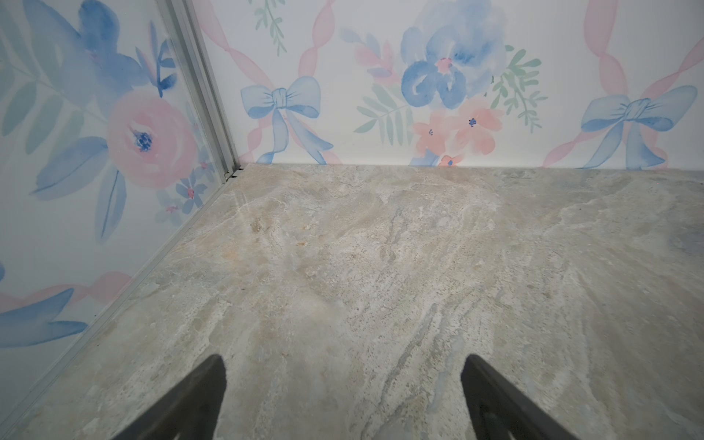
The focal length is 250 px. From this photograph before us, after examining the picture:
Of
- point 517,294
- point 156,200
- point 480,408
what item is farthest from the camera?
point 156,200

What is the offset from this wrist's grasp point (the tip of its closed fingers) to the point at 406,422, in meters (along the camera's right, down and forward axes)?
(0.040, 0.069, 0.067)

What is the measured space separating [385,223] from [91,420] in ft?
0.98

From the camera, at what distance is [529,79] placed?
1.248ft

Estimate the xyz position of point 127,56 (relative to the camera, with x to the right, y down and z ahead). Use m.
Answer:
(-0.273, -0.197, 0.307)

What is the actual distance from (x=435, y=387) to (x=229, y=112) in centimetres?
49.9

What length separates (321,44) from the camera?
385 mm

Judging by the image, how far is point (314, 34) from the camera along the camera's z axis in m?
0.38

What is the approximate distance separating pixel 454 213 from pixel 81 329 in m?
0.45

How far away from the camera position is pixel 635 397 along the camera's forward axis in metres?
0.17

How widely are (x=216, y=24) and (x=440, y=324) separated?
496mm

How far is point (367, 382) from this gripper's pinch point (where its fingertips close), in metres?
0.10

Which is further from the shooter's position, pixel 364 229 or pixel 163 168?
pixel 163 168

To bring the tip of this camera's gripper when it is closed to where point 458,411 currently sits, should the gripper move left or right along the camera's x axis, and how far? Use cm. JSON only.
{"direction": "right", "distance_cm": 7.5}

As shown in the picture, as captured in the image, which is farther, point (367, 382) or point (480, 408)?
point (367, 382)

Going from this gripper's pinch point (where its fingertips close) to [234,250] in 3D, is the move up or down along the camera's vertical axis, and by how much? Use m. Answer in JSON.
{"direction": "up", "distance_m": 0.023}

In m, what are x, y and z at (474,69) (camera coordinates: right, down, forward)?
(0.198, -0.225, 0.380)

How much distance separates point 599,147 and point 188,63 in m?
0.70

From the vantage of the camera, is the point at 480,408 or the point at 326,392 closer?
the point at 480,408

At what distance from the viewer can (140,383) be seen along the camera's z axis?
18.4cm

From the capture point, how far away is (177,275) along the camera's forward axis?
263 millimetres

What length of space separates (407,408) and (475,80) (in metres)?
0.43

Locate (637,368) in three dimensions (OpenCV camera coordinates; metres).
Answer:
(0.213, 0.098, 0.180)

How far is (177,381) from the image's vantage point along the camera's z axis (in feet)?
0.60

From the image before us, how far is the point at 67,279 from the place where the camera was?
9.94 inches

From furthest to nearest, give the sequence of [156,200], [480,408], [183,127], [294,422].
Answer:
[183,127], [156,200], [294,422], [480,408]

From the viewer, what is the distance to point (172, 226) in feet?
1.26
